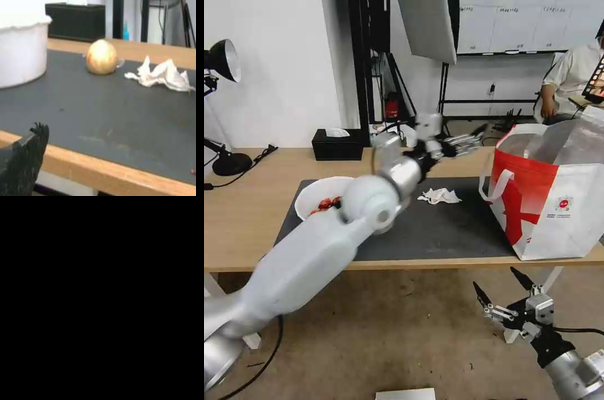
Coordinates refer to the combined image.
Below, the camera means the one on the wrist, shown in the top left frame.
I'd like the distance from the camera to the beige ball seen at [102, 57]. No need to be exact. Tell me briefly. Depth: 0.52 metres.
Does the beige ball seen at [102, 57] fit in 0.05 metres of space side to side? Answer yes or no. No.
